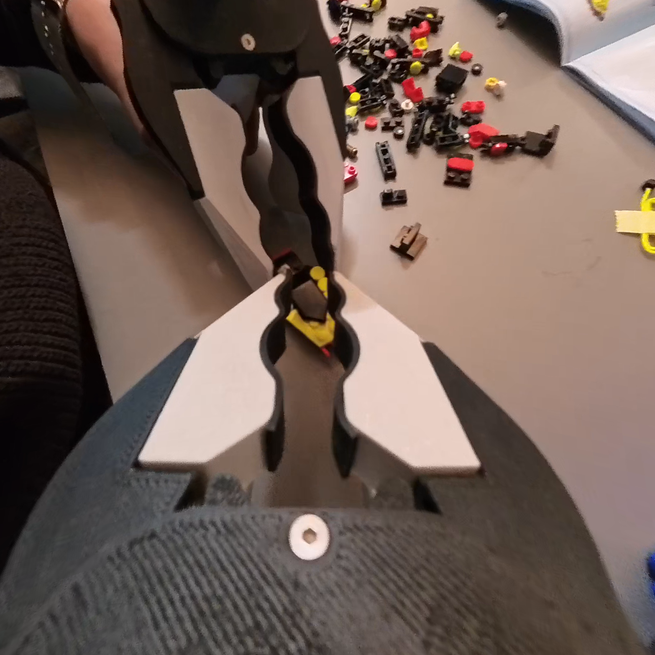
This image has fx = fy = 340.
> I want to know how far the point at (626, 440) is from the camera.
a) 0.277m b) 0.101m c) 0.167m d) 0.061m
c
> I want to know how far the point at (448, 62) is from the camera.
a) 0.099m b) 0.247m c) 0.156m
b
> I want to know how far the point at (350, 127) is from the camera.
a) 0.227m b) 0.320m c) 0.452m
a
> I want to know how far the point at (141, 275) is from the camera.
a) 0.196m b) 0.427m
a
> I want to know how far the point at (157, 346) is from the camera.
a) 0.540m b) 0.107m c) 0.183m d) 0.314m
c
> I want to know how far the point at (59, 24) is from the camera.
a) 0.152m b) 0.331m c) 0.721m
a
